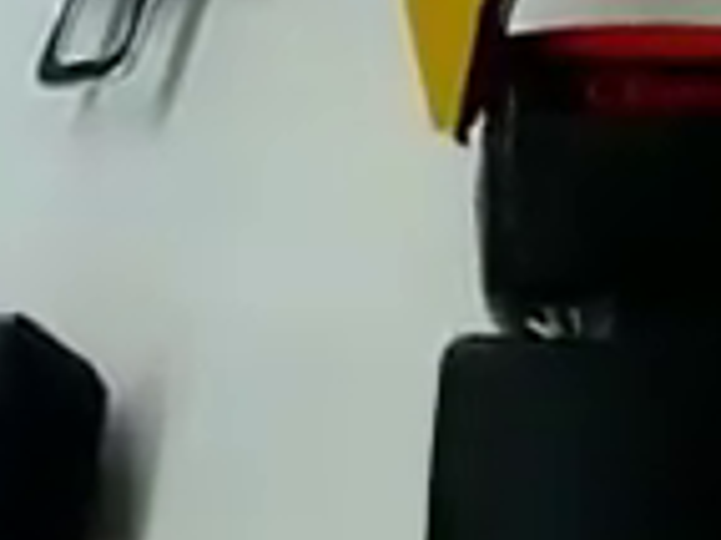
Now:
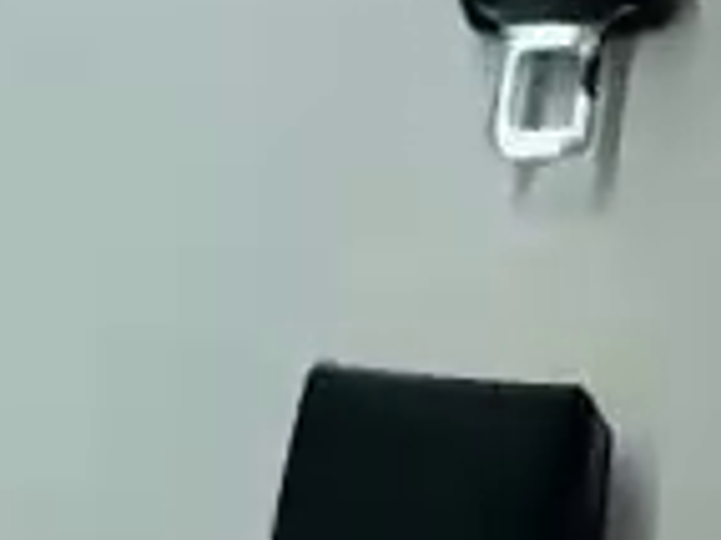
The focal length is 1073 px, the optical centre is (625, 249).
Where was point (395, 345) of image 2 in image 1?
out of view
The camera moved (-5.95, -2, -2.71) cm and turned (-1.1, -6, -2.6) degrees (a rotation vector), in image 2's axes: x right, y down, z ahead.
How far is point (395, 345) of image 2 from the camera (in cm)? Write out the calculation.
In image 1: out of view, so can't triangulate
Depth ≈ 20.2 cm
